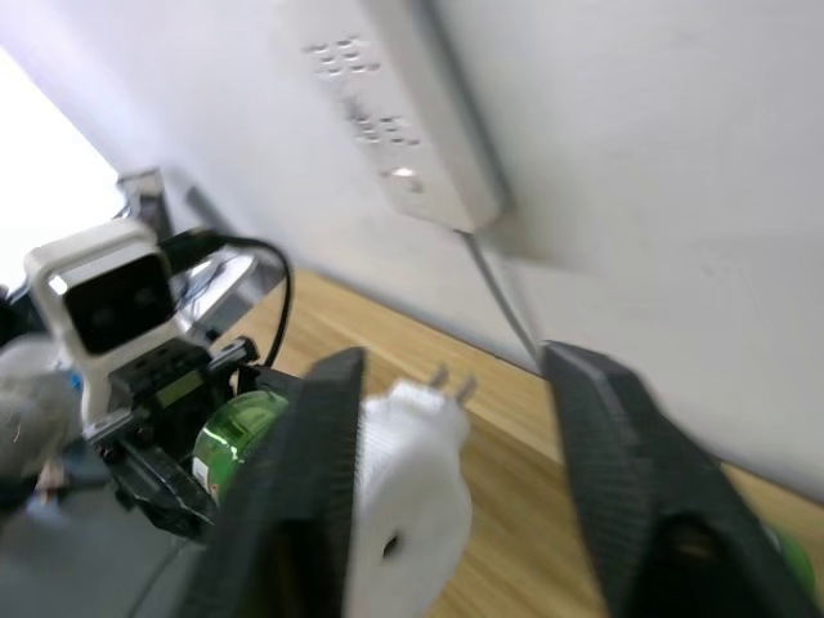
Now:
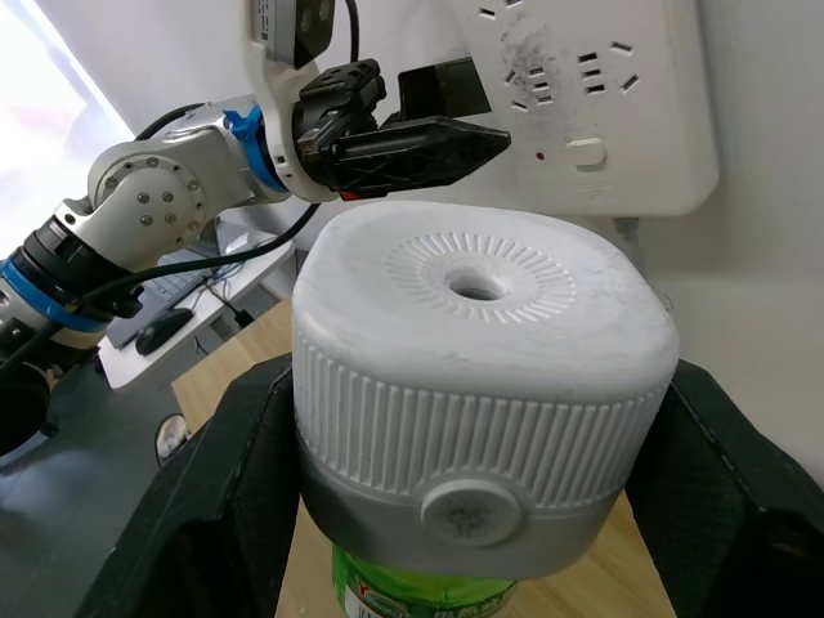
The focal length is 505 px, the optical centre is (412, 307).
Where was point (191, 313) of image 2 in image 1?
hidden
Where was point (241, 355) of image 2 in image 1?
hidden
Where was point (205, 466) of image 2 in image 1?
on the gripper
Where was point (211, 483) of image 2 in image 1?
on the gripper
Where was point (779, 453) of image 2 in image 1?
on the gripper
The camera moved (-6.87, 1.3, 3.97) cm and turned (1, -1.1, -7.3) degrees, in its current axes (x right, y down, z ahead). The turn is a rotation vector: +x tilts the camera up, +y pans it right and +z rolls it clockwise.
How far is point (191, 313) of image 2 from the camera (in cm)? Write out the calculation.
Same point in image 1: hidden, so can't triangulate
Estimated depth ≈ 108.2 cm
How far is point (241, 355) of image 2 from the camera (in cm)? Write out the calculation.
Same point in image 1: hidden, so can't triangulate
Estimated depth ≈ 64.4 cm
